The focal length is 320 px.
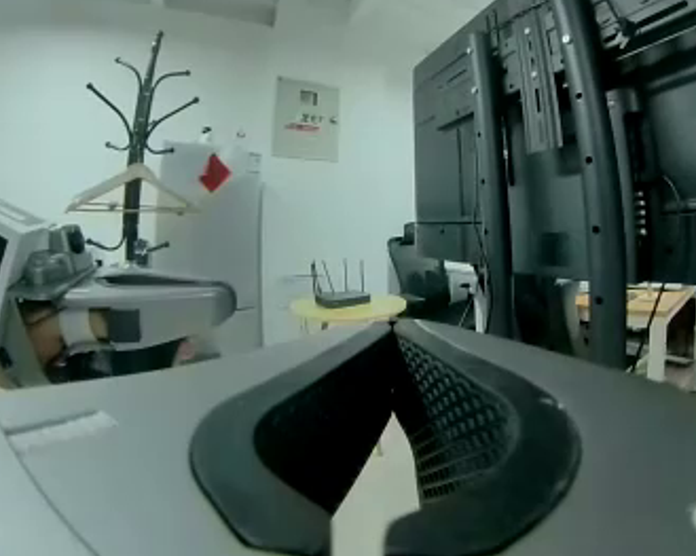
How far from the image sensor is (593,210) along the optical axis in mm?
332

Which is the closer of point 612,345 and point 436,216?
point 612,345

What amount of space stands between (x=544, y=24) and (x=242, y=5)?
8.529ft

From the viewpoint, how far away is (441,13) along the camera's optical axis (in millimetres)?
1995

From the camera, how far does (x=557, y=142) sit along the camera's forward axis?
0.398 m

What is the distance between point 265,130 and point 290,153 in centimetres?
23.7

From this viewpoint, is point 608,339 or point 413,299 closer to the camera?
point 608,339

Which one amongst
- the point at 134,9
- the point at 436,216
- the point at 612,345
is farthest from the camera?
the point at 134,9

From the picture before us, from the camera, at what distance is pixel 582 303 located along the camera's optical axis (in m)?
1.151

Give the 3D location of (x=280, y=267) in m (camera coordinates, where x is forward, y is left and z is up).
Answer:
(2.150, 0.444, 0.060)

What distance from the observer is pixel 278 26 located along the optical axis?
1862mm

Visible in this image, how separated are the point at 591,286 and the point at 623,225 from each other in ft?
0.294

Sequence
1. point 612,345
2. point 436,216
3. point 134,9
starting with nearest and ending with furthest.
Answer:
point 612,345 → point 436,216 → point 134,9

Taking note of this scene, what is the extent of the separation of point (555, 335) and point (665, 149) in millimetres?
1006

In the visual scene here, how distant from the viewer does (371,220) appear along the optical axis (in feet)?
7.703

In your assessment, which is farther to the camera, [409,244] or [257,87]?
[409,244]

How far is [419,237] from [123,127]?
2096 mm

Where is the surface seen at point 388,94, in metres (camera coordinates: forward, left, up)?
(2.255, -0.303, 1.463)

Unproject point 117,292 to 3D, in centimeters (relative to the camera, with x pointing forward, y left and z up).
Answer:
(17.3, 13.1, -1.6)

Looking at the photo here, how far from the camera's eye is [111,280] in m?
0.214

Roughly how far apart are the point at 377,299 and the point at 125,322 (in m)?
1.663

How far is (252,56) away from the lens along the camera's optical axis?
1983 millimetres

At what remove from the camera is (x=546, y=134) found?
414mm
